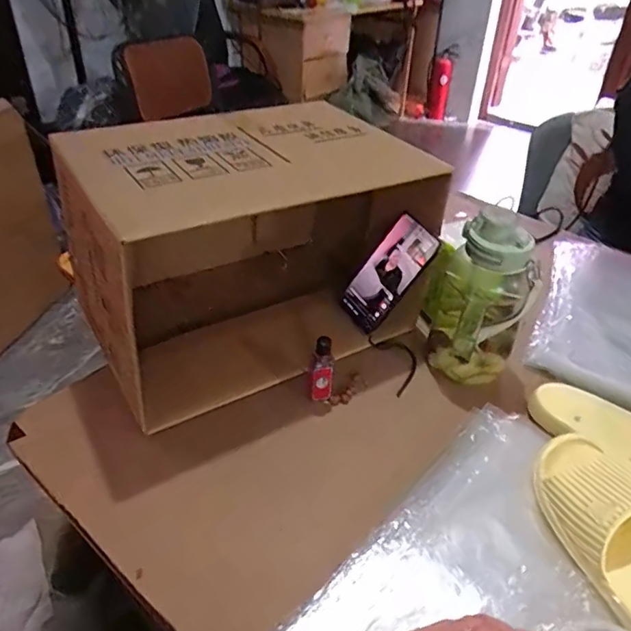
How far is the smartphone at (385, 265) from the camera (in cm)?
71.7
